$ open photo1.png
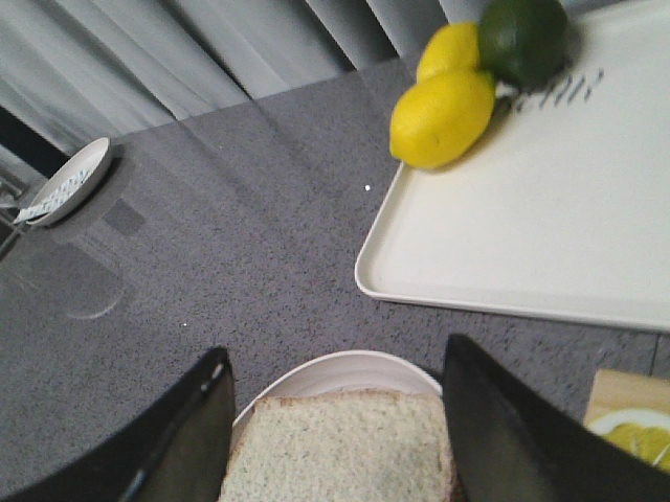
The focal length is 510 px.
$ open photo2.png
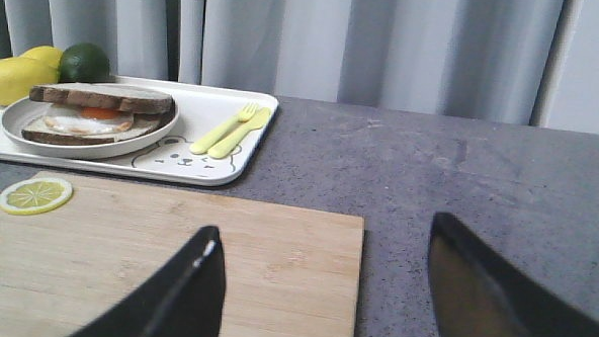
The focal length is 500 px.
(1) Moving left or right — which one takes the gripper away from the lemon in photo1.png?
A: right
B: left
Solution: B
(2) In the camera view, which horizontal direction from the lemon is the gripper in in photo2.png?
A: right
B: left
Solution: A
